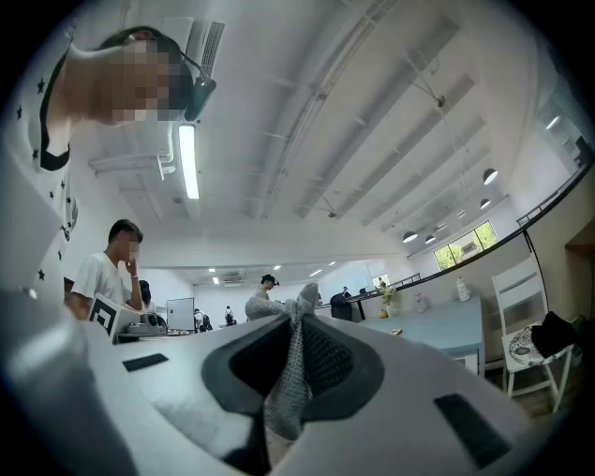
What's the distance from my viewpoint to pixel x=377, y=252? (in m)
The camera is 4.886 m from pixel x=377, y=252.
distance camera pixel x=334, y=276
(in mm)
Around 5653 mm.
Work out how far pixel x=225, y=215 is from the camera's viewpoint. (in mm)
It's roughly 3171 mm from the lens.
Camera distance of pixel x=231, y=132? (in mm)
Roughly 1735 mm from the viewpoint.
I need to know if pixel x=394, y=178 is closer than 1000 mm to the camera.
No
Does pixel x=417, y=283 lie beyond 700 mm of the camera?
Yes
